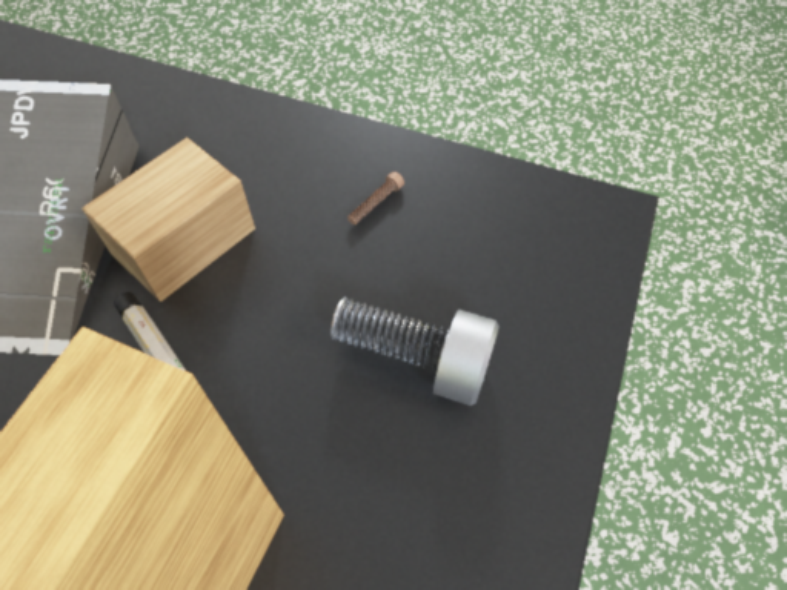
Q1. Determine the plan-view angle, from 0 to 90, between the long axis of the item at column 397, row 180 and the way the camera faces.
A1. about 40°

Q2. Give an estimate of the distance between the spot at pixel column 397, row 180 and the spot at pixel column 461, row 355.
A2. about 122 mm

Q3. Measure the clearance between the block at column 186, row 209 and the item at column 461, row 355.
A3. about 74 mm

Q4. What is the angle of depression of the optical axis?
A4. about 59°

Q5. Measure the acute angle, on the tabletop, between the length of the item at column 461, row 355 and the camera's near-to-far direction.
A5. about 71°

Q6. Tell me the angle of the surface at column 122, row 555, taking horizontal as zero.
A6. about 90°

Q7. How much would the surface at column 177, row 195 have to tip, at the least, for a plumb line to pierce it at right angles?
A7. about 0°

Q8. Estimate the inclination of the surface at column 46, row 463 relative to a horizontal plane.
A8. about 0°

